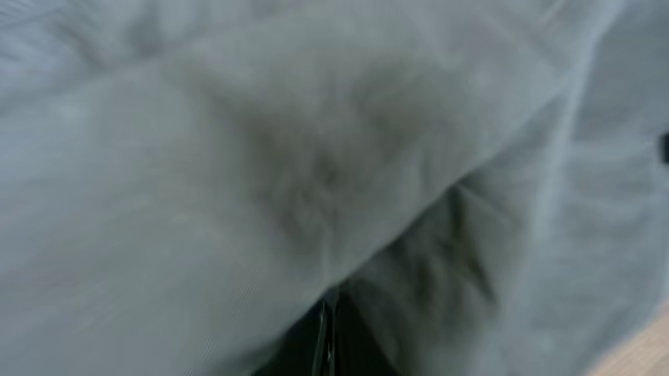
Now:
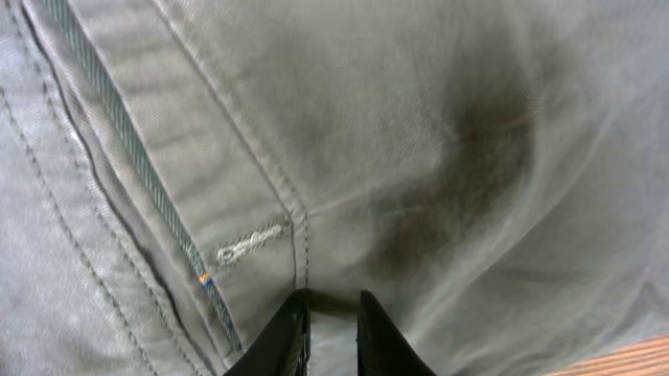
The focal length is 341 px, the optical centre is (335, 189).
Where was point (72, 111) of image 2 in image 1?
out of view
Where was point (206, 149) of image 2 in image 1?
out of view
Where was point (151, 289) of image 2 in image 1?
out of view
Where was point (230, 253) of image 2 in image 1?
out of view
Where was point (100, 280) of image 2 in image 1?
out of view
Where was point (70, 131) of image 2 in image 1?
out of view
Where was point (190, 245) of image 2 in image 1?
out of view
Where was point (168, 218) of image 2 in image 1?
out of view
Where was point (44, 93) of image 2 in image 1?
out of view
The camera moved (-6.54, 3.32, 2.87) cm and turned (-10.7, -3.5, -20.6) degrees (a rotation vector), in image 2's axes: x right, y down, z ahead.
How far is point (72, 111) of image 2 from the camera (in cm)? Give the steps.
In image 1: out of view, so can't triangulate
Depth ≈ 7.7 cm
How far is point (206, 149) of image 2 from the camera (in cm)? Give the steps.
In image 1: out of view, so can't triangulate
Depth ≈ 8.5 cm
